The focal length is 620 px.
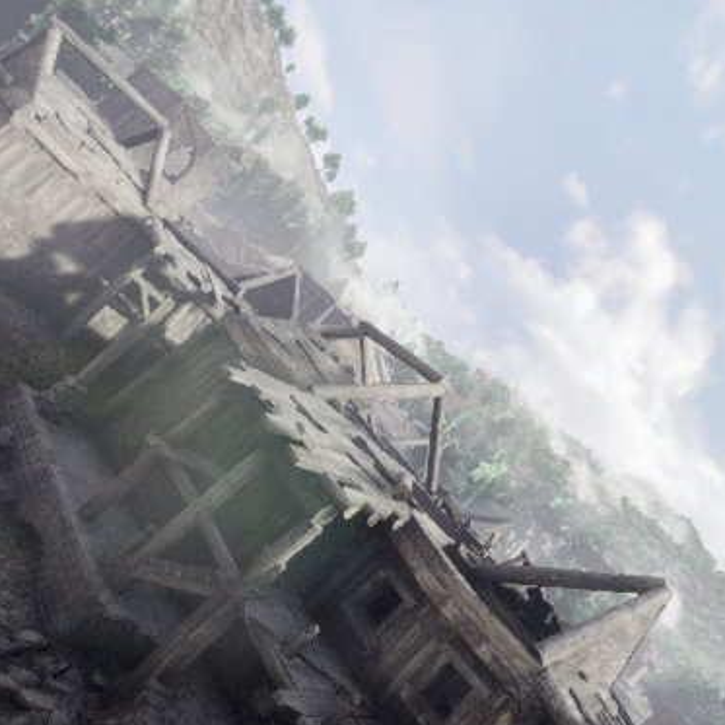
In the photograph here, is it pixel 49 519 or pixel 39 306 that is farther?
pixel 39 306

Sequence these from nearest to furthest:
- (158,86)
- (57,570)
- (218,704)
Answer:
1. (218,704)
2. (57,570)
3. (158,86)

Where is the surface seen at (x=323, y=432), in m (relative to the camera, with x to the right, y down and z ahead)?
(-0.83, 1.71, 14.54)

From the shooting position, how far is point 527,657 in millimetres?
11005

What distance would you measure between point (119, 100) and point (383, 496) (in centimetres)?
4153

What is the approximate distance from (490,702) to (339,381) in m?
10.2

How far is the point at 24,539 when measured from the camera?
15.1 m

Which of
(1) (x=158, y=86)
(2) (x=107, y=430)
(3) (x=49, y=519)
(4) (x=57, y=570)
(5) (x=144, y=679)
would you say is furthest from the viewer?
(1) (x=158, y=86)

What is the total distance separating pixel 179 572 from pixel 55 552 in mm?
3286

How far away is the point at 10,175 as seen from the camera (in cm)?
2323

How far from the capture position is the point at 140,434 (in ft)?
63.7

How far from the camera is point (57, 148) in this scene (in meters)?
23.5

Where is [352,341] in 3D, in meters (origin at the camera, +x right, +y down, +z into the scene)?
(-0.24, -0.65, 23.83)

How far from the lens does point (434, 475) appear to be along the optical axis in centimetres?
2264

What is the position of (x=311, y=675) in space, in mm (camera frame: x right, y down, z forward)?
(-911, 5845, 11094)

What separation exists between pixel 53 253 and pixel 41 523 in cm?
1301

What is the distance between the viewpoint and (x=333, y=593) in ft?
44.4

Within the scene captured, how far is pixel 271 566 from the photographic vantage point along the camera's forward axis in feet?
39.8

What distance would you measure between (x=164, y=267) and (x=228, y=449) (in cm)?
996

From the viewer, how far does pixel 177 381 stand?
19.9m

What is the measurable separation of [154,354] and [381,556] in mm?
17015

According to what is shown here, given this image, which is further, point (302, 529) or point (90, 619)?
point (90, 619)

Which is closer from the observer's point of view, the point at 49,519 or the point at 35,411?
the point at 49,519
